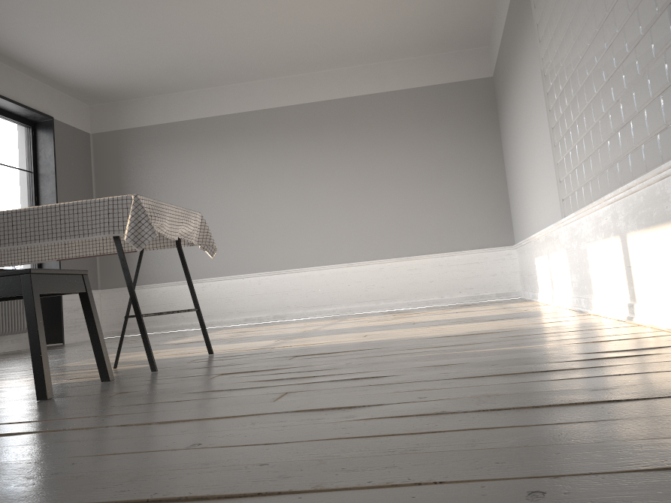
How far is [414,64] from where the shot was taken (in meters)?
7.94

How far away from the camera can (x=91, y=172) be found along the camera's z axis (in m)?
8.53

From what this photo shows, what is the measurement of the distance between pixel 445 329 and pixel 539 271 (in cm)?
249

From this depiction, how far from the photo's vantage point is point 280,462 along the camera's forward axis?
3.53 feet

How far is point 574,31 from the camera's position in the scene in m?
3.36

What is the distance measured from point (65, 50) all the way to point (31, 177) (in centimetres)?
166

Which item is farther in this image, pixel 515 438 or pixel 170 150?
pixel 170 150

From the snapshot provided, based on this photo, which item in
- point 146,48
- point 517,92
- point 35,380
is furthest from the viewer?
point 146,48

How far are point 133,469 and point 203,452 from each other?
129 millimetres

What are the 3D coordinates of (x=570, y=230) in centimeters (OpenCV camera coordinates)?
(152, -14, 428)

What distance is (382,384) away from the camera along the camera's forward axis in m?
1.86

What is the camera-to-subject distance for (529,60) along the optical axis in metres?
5.05

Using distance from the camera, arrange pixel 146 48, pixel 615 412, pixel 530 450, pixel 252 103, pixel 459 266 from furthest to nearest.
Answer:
pixel 252 103
pixel 459 266
pixel 146 48
pixel 615 412
pixel 530 450

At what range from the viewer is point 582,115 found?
11.3 ft

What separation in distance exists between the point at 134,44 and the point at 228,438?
246 inches

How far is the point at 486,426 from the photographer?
1.21m

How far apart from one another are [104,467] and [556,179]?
151 inches

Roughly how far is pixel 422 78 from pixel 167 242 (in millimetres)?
5032

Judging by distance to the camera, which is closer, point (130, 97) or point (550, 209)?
point (550, 209)

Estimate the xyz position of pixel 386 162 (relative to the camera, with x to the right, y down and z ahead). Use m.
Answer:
(0.62, -1.07, 7.94)

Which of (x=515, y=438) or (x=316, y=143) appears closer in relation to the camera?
(x=515, y=438)

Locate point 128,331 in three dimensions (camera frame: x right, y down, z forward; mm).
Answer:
(-2570, 986, 8355)

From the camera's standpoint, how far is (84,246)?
3.84 meters
